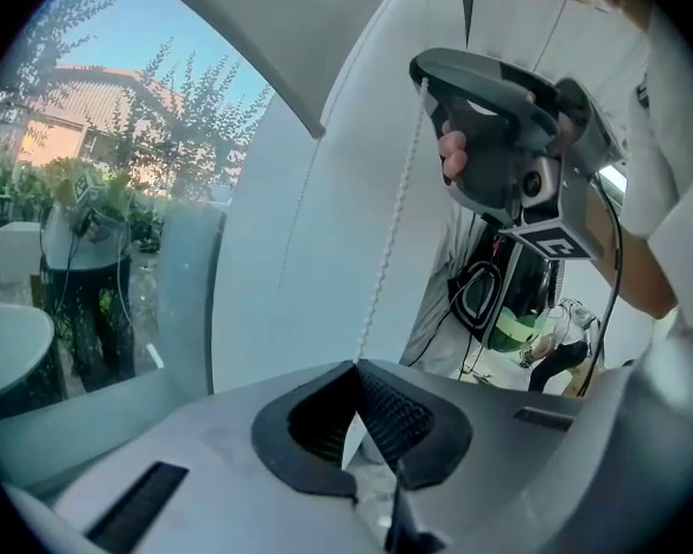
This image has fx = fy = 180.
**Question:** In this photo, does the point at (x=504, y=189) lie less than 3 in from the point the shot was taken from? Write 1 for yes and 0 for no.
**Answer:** 0

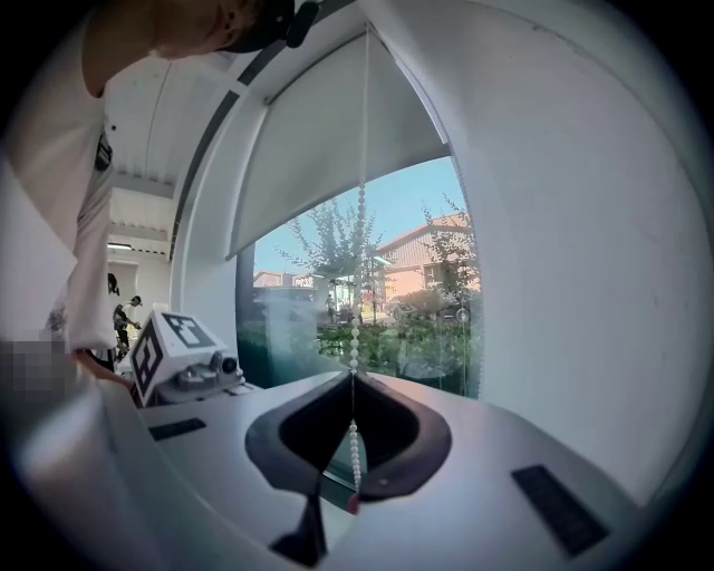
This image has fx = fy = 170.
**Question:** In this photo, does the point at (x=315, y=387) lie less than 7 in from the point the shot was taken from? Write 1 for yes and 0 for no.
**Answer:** 1

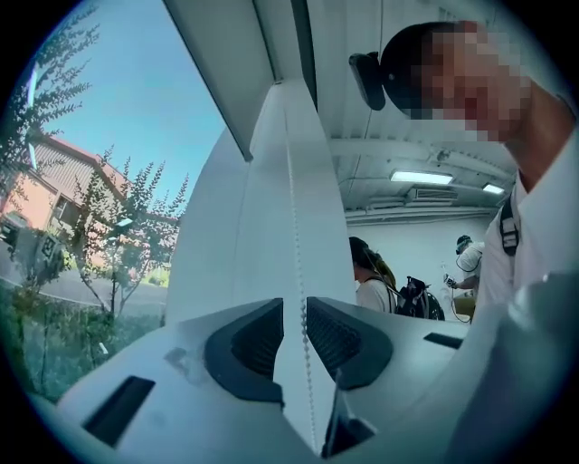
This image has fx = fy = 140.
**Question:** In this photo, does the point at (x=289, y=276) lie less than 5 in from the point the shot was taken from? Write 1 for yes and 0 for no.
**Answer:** 0

